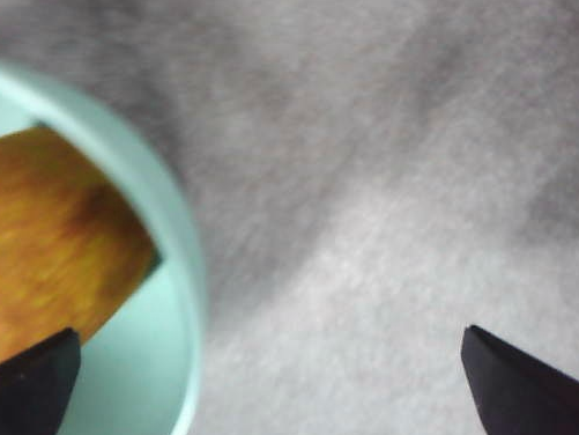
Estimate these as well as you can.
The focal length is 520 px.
What distance is the fruit at (20, 248) from the camera at? Round it. Say it as you would aloud. Answer: Twelve centimetres.
What is the depth value of pixel (410, 46)? Round it. Say it as you would aloud. Answer: Fourteen centimetres.
What depth would a depth sensor at the camera report for pixel (138, 338)? Round it. Say it as you would aloud. Answer: Seventeen centimetres.
What depth would a depth sensor at the camera report for pixel (412, 7)? Round it. Say it as you would aloud. Answer: Thirteen centimetres.
Depth check: which is nearer the camera, pixel (405, 194) or pixel (250, 337)? Answer: Pixel (405, 194).
Say how far pixel (138, 338) is from the fruit at (20, 248). Round it. Say it as you would aloud. Answer: Six centimetres.
What's the distance to pixel (421, 189) from the camera position? Round it. Say it as you would aloud. Answer: Fifteen centimetres.
